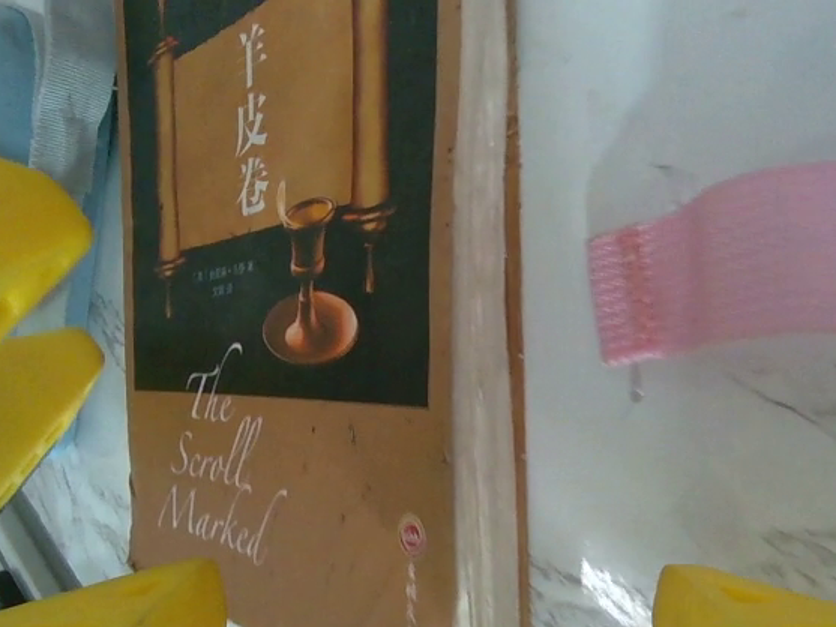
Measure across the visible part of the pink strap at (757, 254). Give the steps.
True size ≈ 2.8 cm
Edge pixels: (748, 175), (766, 334)
Size in pixels = √((766 − 748)² + (334 − 175)²) = 160 px
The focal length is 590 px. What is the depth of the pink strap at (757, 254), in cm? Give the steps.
Depth = focal length × true size ÷ size in pixels = 590 × 2.8 ÷ 160 = 10.3 cm
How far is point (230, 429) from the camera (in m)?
0.16
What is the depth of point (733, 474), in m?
0.10
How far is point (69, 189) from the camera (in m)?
0.21
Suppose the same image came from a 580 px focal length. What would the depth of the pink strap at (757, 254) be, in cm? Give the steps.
Depth = focal length × true size ÷ size in pixels = 580 × 2.8 ÷ 160 = 10.2 cm
